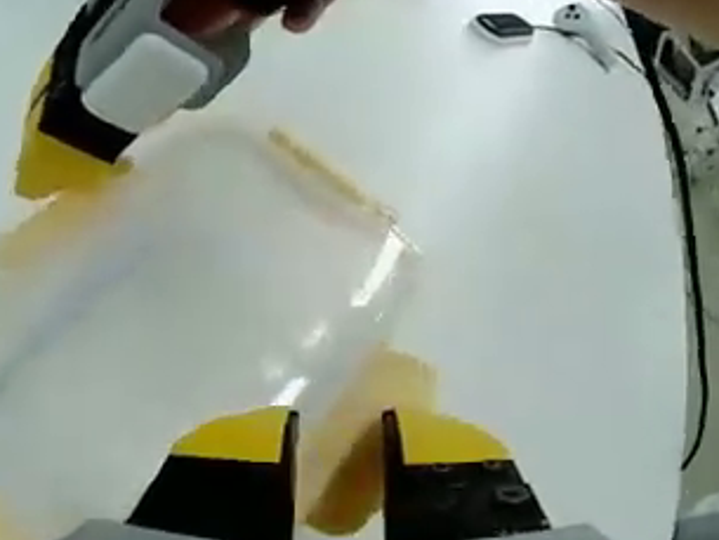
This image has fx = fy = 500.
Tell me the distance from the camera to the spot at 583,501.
23.3 cm
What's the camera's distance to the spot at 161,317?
21.2 cm
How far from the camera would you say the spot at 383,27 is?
44.7 cm
